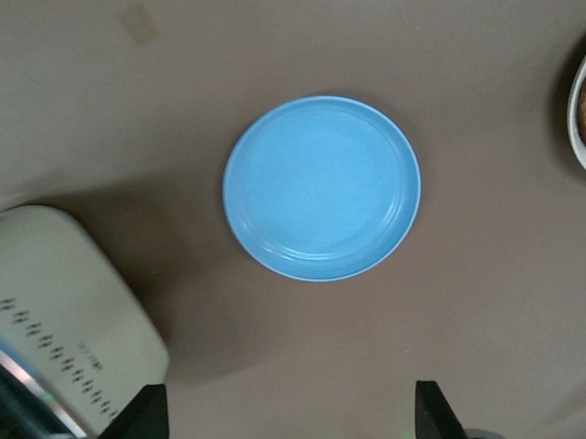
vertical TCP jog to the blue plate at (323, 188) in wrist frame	up by 8.4 cm
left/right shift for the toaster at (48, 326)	left by 20.8 cm
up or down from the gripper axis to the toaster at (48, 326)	down
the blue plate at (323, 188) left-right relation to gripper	right
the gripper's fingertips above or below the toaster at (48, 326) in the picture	below
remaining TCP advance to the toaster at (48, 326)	16.4 cm
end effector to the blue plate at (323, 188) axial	28.1 cm
